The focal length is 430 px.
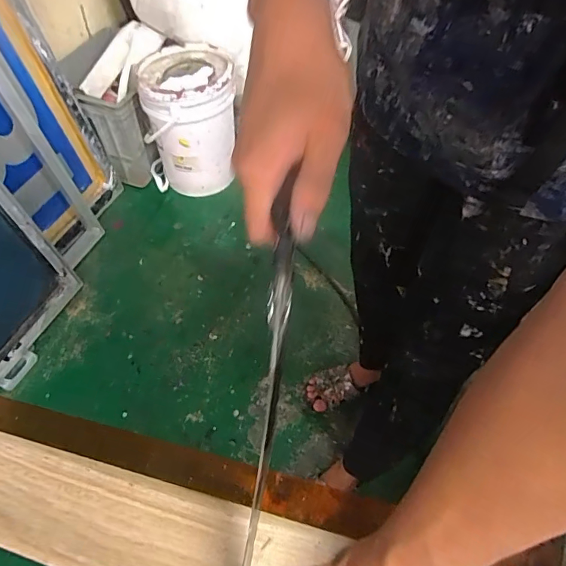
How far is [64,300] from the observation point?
4.057ft

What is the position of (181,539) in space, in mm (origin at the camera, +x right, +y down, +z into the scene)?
(-83, 208, 318)

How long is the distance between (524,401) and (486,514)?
0.219 ft

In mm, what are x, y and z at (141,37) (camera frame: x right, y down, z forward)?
(-520, -860, 1593)

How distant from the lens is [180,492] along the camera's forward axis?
342 millimetres

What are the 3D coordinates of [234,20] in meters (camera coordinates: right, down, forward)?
(-0.168, -0.809, 1.438)

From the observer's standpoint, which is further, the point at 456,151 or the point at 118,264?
the point at 118,264

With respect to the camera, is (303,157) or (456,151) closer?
(303,157)

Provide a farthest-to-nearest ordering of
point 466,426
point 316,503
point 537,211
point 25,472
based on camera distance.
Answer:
point 316,503 → point 537,211 → point 25,472 → point 466,426

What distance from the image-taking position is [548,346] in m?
0.163

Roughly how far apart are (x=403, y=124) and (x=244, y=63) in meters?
1.124

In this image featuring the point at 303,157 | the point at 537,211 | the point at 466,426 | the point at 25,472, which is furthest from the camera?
the point at 537,211

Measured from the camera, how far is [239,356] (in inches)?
46.10

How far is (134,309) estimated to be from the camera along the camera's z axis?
126.7 centimetres

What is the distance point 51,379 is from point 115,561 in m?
0.964

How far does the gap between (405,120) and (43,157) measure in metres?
1.228

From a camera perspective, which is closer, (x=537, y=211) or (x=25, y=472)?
(x=25, y=472)

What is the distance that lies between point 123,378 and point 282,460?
0.479 metres

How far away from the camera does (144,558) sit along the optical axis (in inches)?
12.15

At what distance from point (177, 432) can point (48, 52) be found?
1135mm

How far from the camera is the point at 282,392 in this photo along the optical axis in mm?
1116

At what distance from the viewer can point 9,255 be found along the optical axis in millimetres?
1100

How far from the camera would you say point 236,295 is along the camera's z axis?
1.304 m
